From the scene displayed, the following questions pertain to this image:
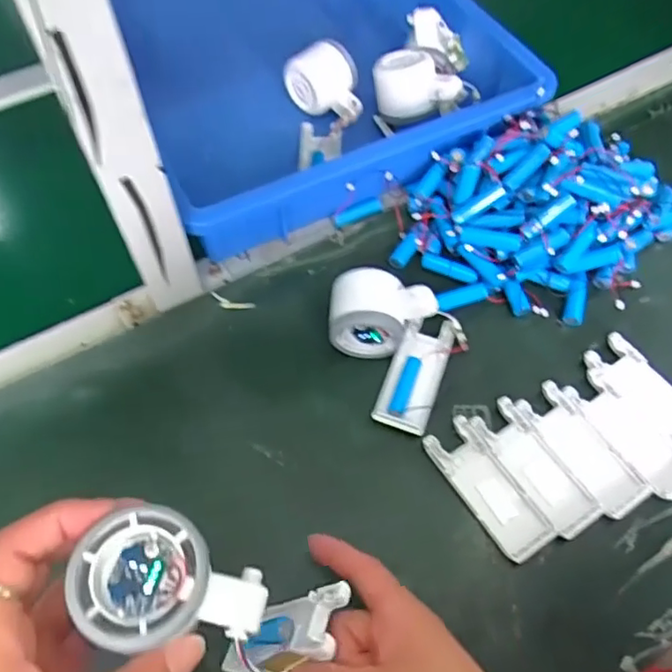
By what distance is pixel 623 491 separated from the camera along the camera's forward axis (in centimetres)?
43.4

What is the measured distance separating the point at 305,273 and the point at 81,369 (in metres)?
0.20

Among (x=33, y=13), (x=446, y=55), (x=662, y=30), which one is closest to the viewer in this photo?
(x=33, y=13)

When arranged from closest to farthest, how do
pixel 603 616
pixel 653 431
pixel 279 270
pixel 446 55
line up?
pixel 603 616, pixel 653 431, pixel 279 270, pixel 446 55

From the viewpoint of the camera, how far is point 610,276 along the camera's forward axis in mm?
508

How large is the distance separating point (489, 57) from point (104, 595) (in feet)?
1.96

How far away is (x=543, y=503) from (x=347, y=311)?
20.3cm

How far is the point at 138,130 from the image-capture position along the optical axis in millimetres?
351

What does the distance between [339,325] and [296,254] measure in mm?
104

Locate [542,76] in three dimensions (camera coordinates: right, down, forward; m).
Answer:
(0.193, -0.242, 0.554)

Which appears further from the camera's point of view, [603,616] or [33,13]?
[603,616]

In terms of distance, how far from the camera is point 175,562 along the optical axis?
0.26 meters

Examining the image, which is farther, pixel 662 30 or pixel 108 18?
pixel 662 30

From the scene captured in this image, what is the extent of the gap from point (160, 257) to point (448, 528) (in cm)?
29.1

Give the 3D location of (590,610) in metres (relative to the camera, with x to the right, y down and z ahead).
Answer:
(0.172, 0.186, 0.401)

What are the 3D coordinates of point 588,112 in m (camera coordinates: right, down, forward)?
(0.283, -0.251, 0.666)

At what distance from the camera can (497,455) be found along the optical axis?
44.7cm

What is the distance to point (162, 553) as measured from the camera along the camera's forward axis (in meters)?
0.26

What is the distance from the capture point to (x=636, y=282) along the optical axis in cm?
53.1

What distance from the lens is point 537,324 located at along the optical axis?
51.7cm

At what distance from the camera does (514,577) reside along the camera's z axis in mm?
408

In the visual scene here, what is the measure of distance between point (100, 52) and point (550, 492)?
40.3cm

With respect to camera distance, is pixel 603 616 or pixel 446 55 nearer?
pixel 603 616
